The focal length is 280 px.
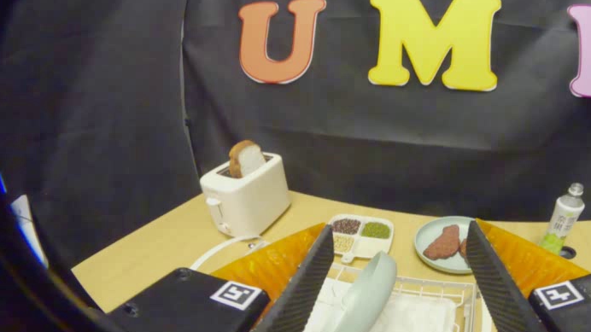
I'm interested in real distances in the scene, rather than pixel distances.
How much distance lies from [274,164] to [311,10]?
0.505 meters

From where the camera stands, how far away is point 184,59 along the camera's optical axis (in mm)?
934

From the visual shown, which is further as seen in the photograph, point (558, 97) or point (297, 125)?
point (297, 125)

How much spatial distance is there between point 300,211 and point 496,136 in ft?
1.928

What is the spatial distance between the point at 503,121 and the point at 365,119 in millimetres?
385

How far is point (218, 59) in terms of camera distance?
894 millimetres

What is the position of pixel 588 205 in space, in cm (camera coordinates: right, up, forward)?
(84.5, -20.9, 47.3)

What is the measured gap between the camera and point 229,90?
92.8 centimetres

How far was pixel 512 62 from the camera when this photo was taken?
18.87 inches

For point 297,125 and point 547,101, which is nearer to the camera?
point 547,101

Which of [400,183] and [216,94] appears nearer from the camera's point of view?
[400,183]

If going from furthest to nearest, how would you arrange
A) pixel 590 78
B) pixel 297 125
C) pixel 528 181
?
pixel 297 125 > pixel 528 181 > pixel 590 78

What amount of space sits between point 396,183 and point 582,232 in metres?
0.559

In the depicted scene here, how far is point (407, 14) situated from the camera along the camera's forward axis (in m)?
0.566

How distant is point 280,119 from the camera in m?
0.878

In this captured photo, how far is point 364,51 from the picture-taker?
2.181 feet

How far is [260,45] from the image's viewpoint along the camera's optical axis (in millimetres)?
799

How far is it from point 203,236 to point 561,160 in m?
0.993

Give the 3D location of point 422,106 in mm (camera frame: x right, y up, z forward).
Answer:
(328, 178, 647)

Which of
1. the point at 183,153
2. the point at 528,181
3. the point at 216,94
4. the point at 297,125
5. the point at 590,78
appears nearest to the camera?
the point at 590,78

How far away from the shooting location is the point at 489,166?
61.2 cm

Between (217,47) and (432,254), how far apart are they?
96.1cm

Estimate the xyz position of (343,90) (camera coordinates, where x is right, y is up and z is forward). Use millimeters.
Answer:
(130, 241, 739)
